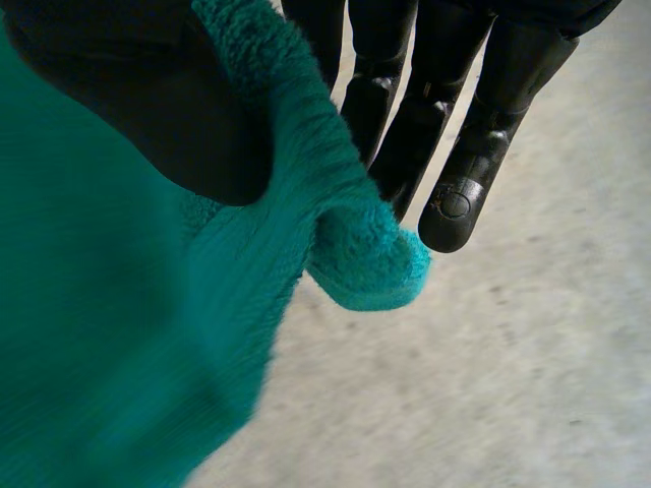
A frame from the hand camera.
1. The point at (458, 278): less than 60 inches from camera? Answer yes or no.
yes
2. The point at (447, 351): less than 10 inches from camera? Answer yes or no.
no
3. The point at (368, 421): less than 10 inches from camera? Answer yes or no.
no
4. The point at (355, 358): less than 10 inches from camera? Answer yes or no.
no
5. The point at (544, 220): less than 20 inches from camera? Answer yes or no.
no
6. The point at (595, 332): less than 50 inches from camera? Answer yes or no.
yes
